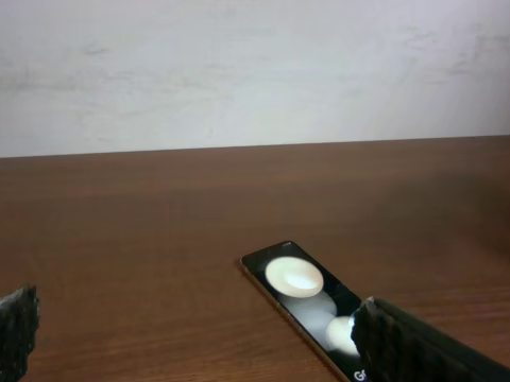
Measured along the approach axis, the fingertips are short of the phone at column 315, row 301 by 168 millimeters.
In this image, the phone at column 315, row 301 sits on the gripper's right.
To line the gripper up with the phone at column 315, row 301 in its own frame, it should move 102 millimeters to the right and 157 millimeters down.
